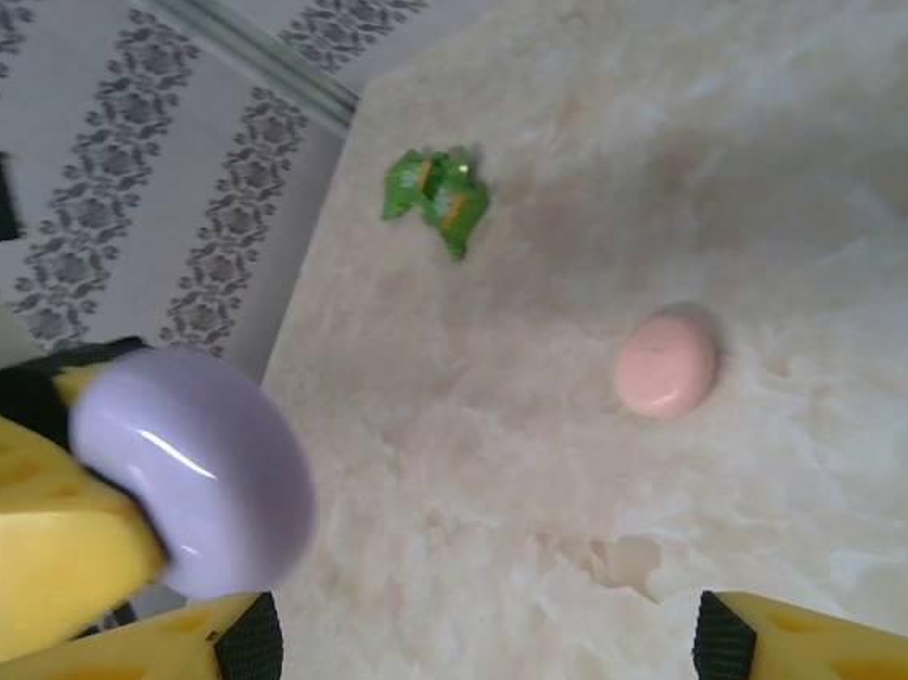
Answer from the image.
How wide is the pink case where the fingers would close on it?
0.048 m.
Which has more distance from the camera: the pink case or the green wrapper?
The green wrapper.
